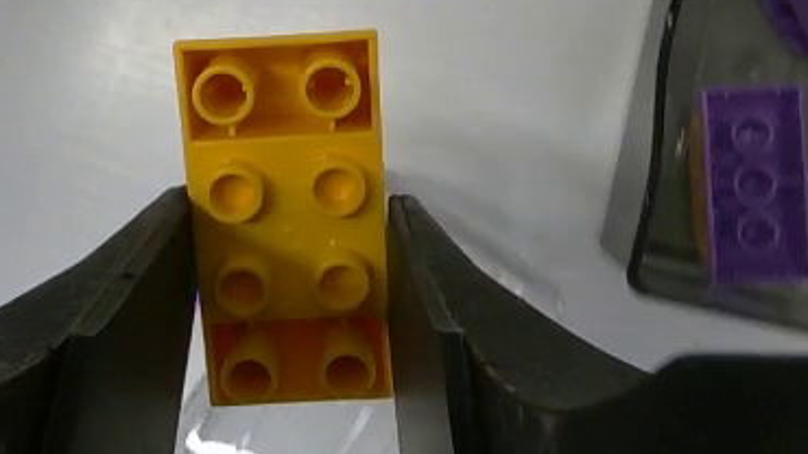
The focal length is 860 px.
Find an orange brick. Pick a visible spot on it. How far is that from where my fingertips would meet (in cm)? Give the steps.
Where the fingertips would meet: at (291, 213), depth ≈ 14.9 cm
Orange brick: at (278, 112), depth ≈ 13.5 cm
Forward = object depth - fingertip depth = 13.5 - 14.9 = -1.4 cm
Right of the fingertips ≈ -0.2 cm
Down from the fingertips ≈ -1.8 cm
Total distance = √(forward² + right² + down²) = √((-1.4)² + (-0.2)² + (-1.8)²) = 2.3 cm
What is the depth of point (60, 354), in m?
0.079
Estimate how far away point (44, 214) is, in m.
0.327
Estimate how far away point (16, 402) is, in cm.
6.3
